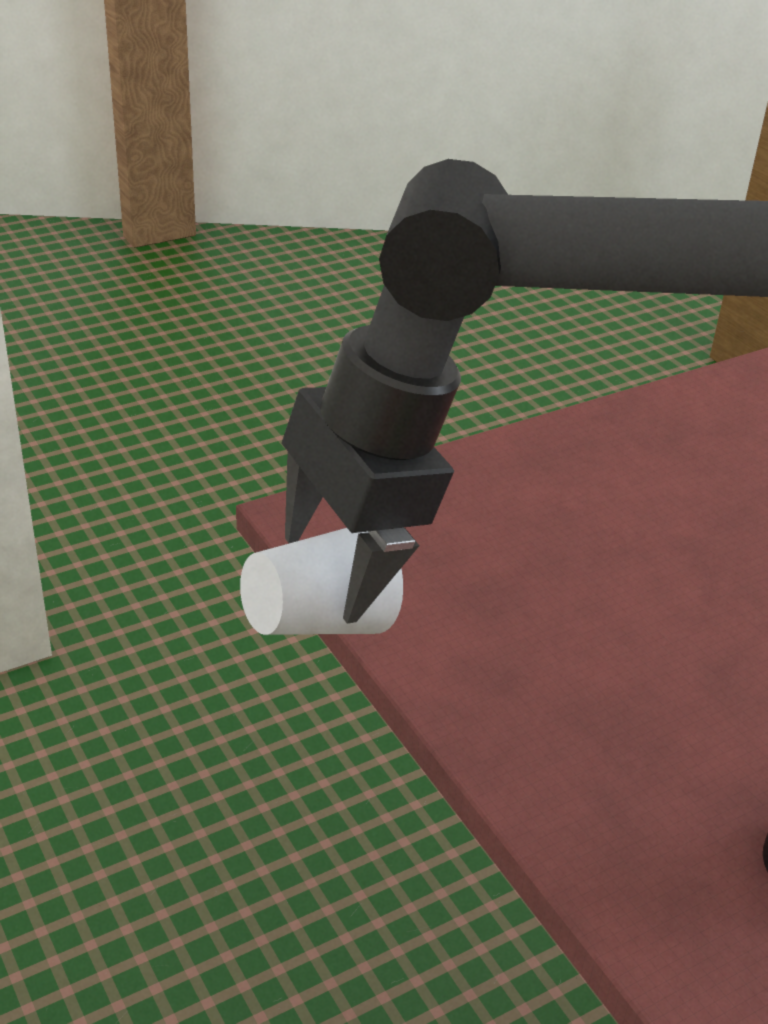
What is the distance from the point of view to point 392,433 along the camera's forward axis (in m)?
0.69

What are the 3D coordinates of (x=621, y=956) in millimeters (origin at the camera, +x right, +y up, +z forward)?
(146, -274, 804)

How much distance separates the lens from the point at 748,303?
307.8 centimetres

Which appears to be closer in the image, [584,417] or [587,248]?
[587,248]

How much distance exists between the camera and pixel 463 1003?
1.80m

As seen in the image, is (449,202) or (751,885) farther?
(751,885)

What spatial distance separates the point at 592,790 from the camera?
0.91 meters

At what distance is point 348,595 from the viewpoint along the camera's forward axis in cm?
75.3

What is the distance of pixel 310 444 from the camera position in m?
0.73

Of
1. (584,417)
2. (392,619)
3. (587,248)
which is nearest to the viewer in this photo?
(587,248)

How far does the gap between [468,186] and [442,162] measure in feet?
0.11

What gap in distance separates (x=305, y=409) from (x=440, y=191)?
6.08 inches

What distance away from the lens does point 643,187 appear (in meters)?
3.67

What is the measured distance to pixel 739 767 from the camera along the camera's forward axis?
93.3 cm

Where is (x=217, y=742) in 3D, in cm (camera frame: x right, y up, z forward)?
(-27.6, -38.2, 216.3)

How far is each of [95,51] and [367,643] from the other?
9.371ft

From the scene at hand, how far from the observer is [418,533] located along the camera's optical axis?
1.13 metres

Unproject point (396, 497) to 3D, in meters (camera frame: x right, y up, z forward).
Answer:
(0.007, 0.008, 0.708)

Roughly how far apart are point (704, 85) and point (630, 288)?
3124 mm

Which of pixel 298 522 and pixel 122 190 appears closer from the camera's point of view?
pixel 298 522

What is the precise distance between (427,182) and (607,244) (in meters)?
0.10

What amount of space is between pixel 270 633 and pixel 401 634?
27.6 centimetres

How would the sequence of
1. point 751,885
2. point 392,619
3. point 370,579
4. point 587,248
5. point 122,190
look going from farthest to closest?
point 122,190, point 751,885, point 392,619, point 370,579, point 587,248
